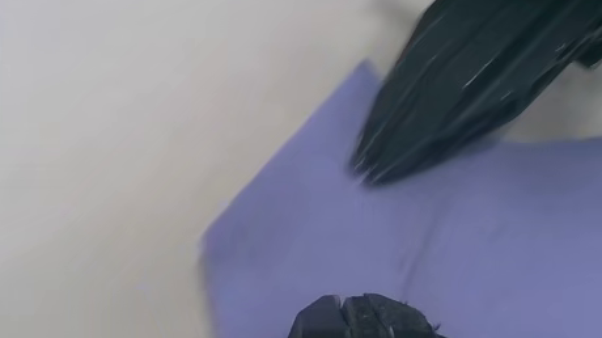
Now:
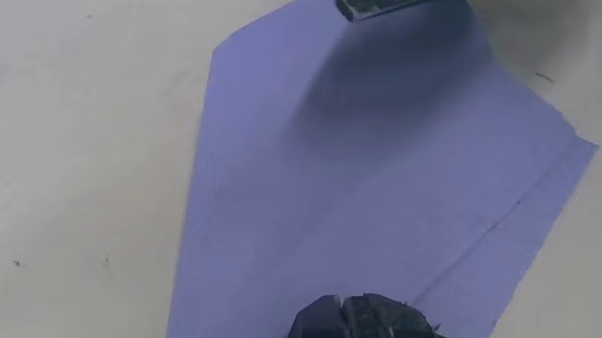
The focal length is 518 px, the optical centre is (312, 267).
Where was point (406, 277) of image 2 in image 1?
out of view
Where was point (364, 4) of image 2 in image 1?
moved
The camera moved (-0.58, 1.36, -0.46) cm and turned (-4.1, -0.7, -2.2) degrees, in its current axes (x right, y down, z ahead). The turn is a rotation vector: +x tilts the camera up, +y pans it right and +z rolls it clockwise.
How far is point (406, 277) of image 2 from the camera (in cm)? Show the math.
Match in image 1: out of view, so can't triangulate
Estimated depth ~ 10.1 cm
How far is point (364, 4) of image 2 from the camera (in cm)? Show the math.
Match in image 1: it moved, so can't triangulate
Estimated depth ~ 9.7 cm
